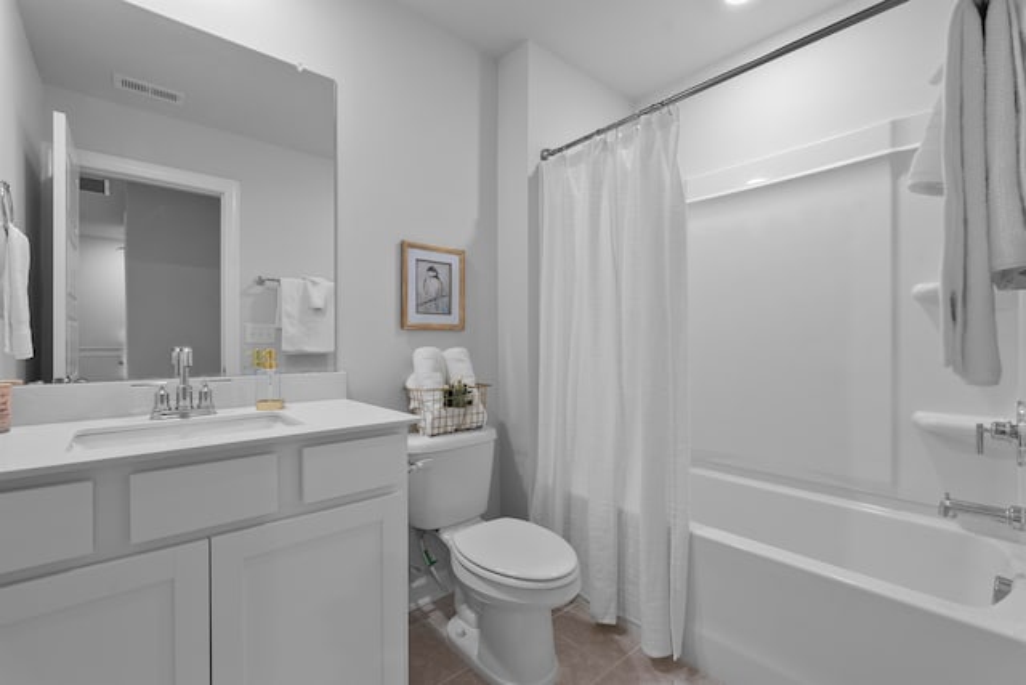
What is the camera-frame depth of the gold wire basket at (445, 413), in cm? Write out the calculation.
Edge pixels: (408, 408), (486, 405)
Real size parallel to the image plane ≈ 31.2 cm
Apparent size = √((486 − 408)² + (408 − 405)²) = 78 px
Focal length ≈ 470 px
Depth = focal length × real size ÷ apparent size = 470 × 31.2 ÷ 78 = 188.0 cm
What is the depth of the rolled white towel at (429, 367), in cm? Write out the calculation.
Edge pixels: (429, 346), (429, 388)
Real size parallel to the image plane ≈ 17.3 cm
Apparent size = 388 − 346 = 42 px
Depth = focal length × real size ÷ apparent size = 470 × 17.3 ÷ 42 = 193.6 cm
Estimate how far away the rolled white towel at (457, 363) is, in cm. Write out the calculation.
Edge pixels: (456, 346), (464, 384)
Real size parallel to the image plane ≈ 16.7 cm
Apparent size = √((464 − 456)² + (384 − 346)²) = 39 px
Depth = focal length × real size ÷ apparent size = 470 × 16.7 ÷ 39 = 201.3 cm
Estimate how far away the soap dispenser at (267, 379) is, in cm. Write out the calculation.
Edge pixels: (267, 347), (270, 410)
Real size parallel to the image plane ≈ 21.6 cm
Apparent size = √((270 − 267)² + (410 − 347)²) = 63 px
Depth = focal length × real size ÷ apparent size = 470 × 21.6 ÷ 63 = 161.1 cm
